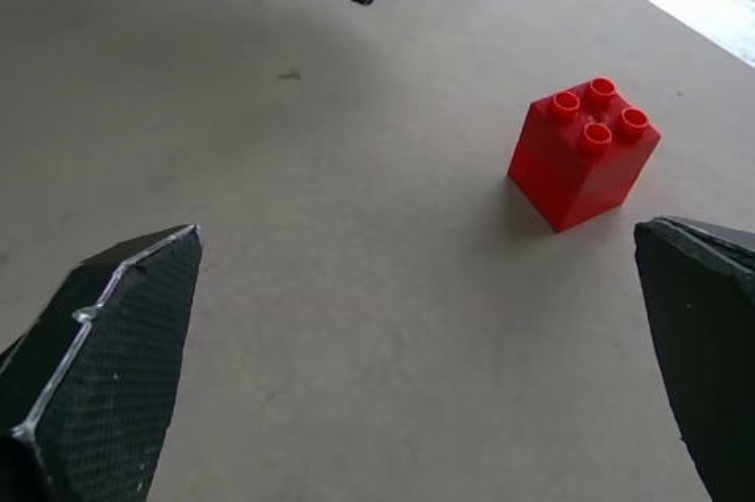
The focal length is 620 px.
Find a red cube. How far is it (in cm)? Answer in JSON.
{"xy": [585, 146], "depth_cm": 19.1}
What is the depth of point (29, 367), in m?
0.061
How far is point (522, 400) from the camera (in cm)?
17.7
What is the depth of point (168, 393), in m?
0.085
